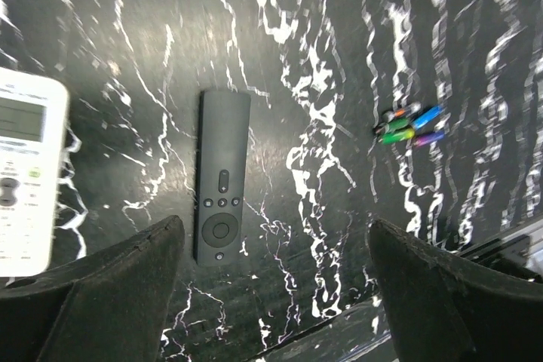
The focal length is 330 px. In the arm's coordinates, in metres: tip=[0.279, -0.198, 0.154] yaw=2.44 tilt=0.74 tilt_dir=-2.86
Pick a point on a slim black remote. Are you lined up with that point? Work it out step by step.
Slim black remote: pixel (222, 185)
Where the gripper would land if it went straight down: (204, 165)
Gap right in the image ≈ 0.013 m
Gap up in the image ≈ -0.017 m
Image right, in the arm's axes = (cos(yaw), sin(yaw)) = (cos(2.44), sin(2.44)) = (-0.764, 0.645)
Image up, in the arm's axes = (-sin(yaw), cos(yaw)) = (-0.645, -0.764)
Move = gap right × image right + gap up × image up = 0.013 × (-0.764, 0.645) + (-0.017) × (-0.645, -0.764) = (0.001, 0.021) m
New position = tip + move = (0.279, -0.198) + (0.001, 0.021) = (0.280, -0.177) m
Distance to move = √(0.001² + 0.021²) = 0.021 m
Lined up (within 0.02 m)? 0.021 ≥ 0.02, so no
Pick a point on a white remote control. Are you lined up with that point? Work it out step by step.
White remote control: pixel (12, 170)
Where the gripper would land if it went straight down: (204, 165)
Gap right in the image ≈ -0.120 m
Gap up in the image ≈ 0.011 m
Image right, in the arm's axes = (cos(yaw), sin(yaw)) = (cos(2.44), sin(2.44)) = (-0.764, 0.645)
Image up, in the arm's axes = (-sin(yaw), cos(yaw)) = (-0.645, -0.764)
Move = gap right × image right + gap up × image up = -0.120 × (-0.764, 0.645) + 0.011 × (-0.645, -0.764) = (0.085, -0.086) m
New position = tip + move = (0.279, -0.198) + (0.085, -0.086) = (0.364, -0.284) m
Distance to move = √(0.085² + (-0.086)²) = 0.121 m
Lined up (within 0.02 m)? 0.121 ≥ 0.02, so no
